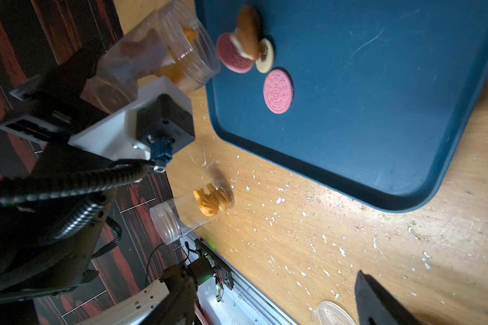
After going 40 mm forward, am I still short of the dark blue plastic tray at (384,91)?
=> Yes
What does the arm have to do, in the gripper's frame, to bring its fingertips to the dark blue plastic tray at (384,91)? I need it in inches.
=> right by 3.3, then up by 2.9, then forward by 3.9
